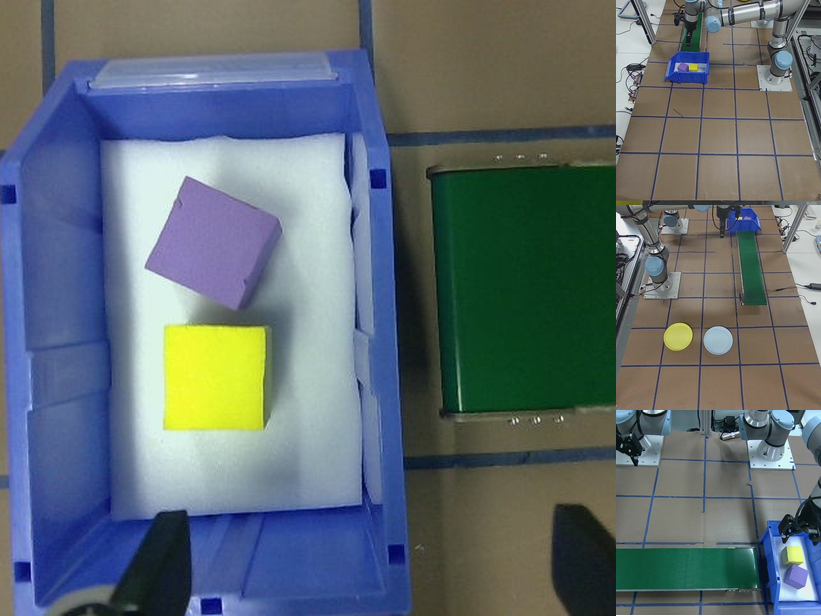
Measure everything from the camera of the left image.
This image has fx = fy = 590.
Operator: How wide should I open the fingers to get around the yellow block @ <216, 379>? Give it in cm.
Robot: about 6.1 cm
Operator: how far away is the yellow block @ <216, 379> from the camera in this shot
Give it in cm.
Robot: about 34.8 cm
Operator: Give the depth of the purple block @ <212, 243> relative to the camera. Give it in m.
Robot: about 0.353 m
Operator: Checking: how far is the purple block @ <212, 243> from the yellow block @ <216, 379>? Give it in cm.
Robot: about 8.0 cm
